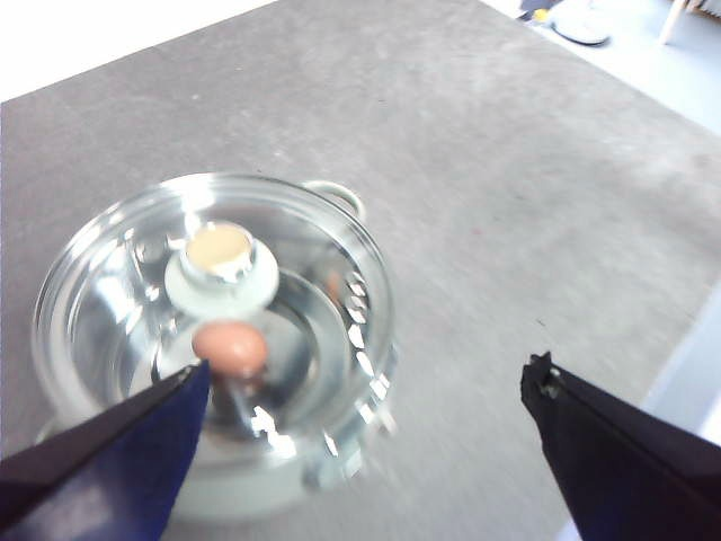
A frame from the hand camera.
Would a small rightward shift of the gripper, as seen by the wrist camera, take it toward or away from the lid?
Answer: away from
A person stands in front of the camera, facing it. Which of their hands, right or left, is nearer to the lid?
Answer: right
